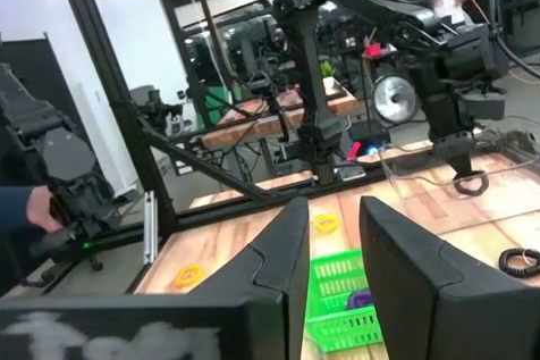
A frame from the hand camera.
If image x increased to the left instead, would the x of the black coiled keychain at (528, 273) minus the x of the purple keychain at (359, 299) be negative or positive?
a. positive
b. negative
b
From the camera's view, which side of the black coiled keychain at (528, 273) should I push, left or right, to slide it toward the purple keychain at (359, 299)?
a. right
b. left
a
